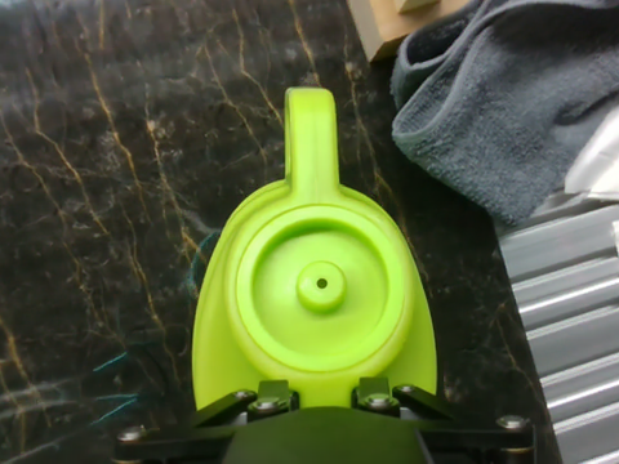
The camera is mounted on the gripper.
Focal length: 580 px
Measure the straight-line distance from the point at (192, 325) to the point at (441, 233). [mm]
196

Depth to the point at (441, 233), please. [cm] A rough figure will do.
43

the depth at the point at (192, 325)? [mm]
429

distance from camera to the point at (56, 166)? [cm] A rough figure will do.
42

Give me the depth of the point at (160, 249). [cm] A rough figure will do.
42

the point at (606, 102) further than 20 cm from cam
yes

